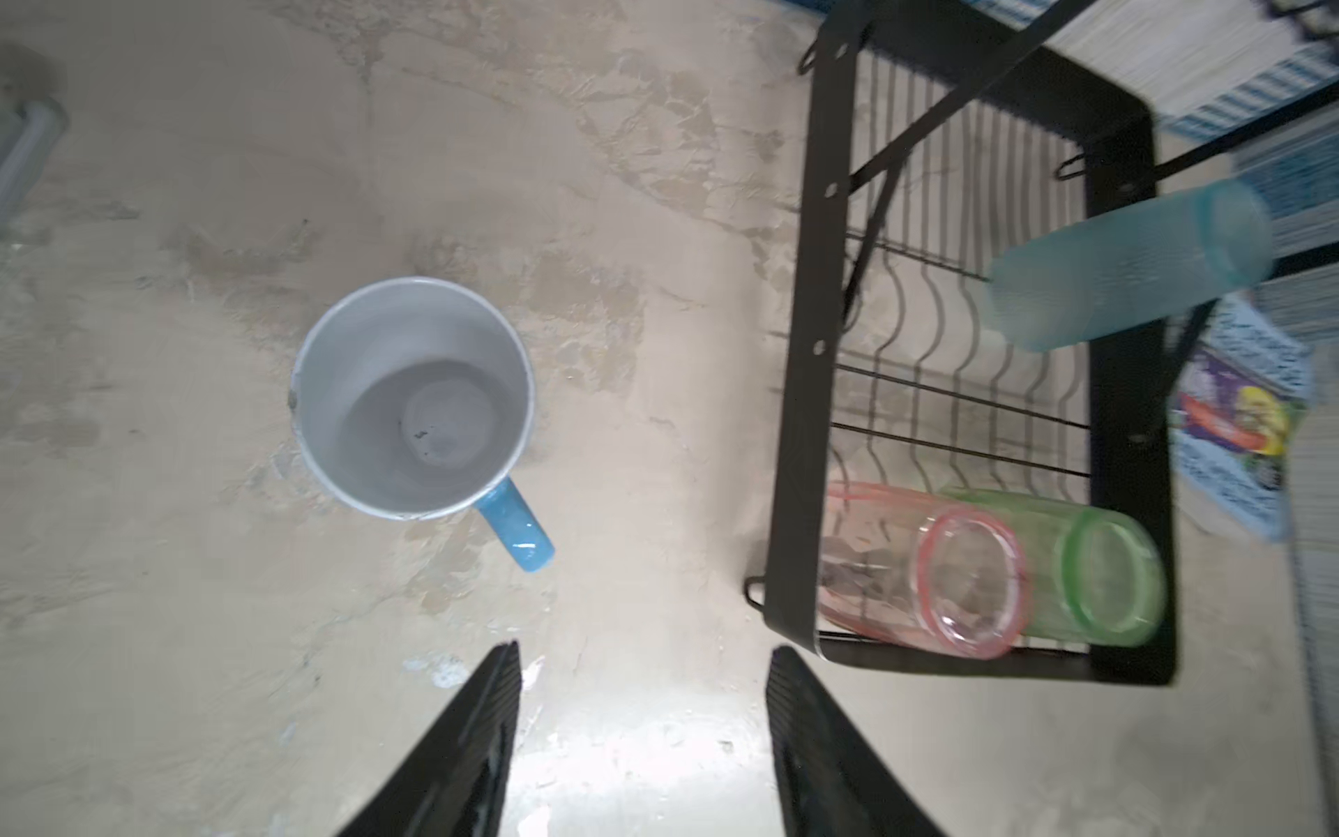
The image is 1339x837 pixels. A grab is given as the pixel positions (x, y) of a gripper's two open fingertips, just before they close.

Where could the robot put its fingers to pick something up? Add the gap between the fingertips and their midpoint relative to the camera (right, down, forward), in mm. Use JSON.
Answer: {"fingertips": [[467, 366], [515, 312]], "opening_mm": 32, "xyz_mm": [-70, -29, 210]}

